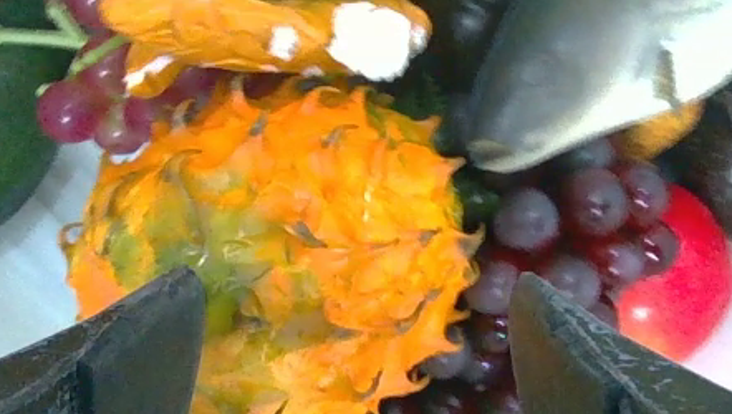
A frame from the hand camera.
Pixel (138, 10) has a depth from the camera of 6 in.
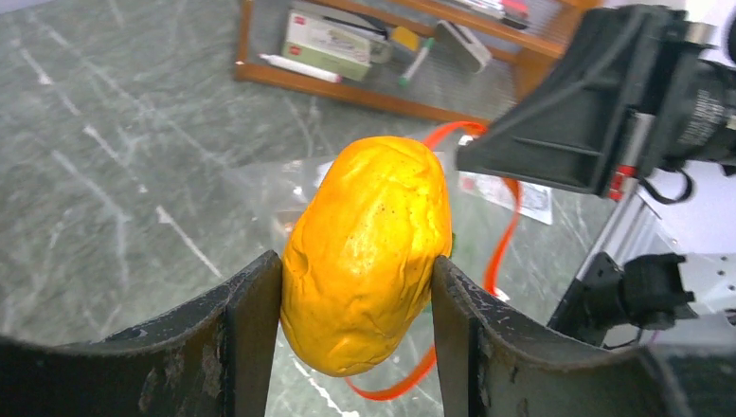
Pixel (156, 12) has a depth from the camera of 20 in.
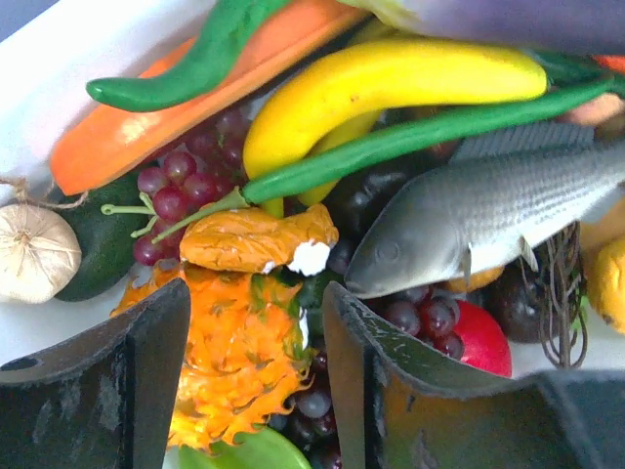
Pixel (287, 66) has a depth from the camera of 8 in.
